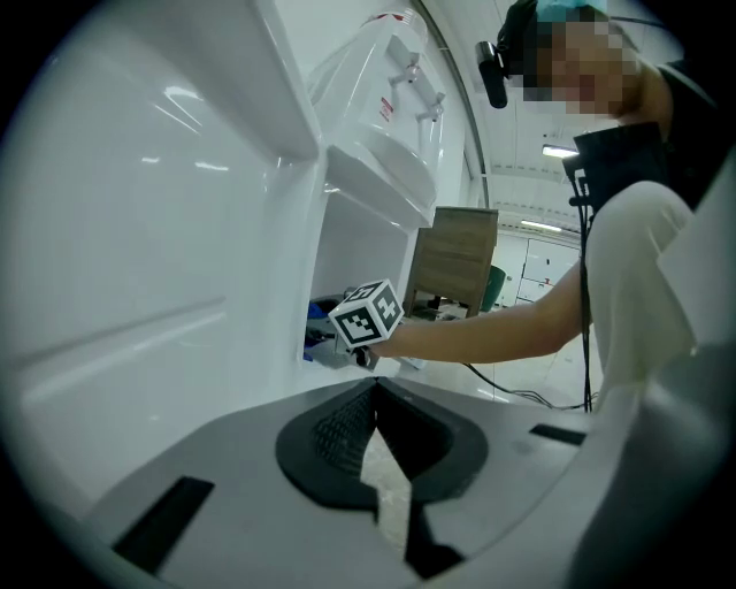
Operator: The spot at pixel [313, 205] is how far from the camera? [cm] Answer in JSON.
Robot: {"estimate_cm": 16.9}
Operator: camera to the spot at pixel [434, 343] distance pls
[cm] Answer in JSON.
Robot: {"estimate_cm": 24.5}
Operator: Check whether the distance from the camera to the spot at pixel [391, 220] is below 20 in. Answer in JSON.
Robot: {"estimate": true}
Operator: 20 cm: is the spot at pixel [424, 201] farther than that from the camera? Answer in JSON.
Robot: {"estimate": true}
